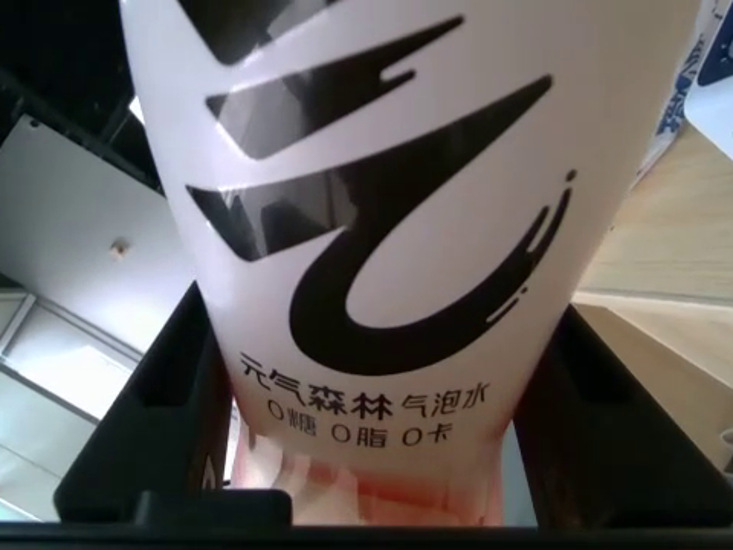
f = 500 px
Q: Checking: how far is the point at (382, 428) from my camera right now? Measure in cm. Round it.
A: 8 cm
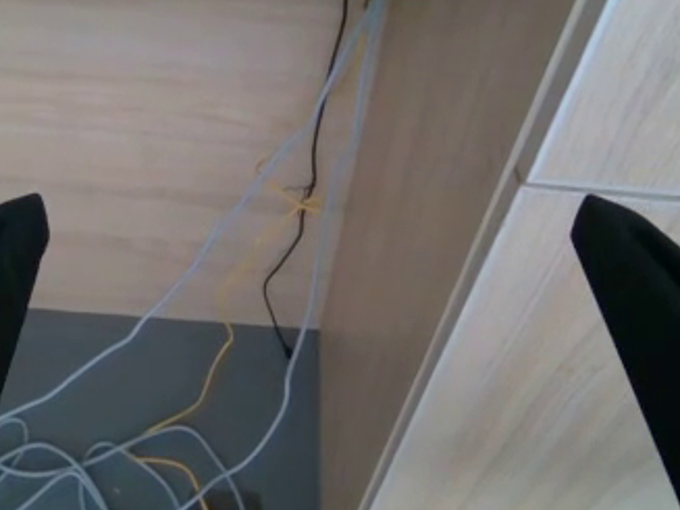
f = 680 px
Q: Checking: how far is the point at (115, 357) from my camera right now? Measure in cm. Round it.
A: 118 cm
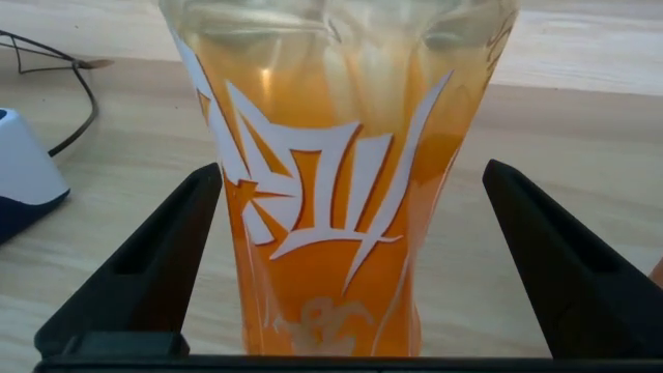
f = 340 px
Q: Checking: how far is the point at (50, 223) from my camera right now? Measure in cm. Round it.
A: 23 cm
